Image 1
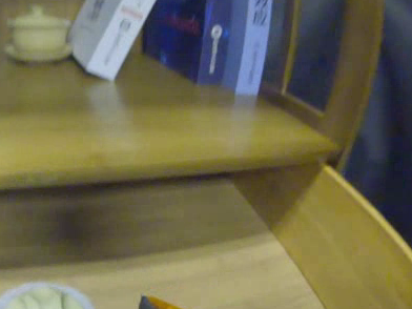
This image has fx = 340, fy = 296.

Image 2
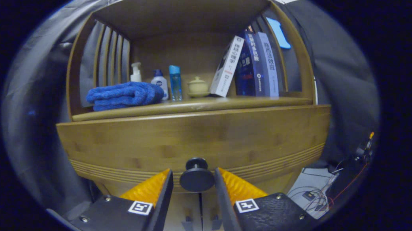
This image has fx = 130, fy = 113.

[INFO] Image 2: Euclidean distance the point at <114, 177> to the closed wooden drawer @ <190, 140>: 0.183 meters
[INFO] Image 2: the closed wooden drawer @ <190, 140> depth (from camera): 0.184 meters
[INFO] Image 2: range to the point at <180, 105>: 0.189 meters
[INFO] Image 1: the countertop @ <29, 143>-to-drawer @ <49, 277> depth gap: 0.034 meters
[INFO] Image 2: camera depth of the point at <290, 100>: 0.217 meters
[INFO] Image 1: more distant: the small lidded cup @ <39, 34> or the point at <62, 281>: The small lidded cup @ <39, 34>
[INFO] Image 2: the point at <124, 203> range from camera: 0.056 meters
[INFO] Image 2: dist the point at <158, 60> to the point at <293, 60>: 0.666 meters
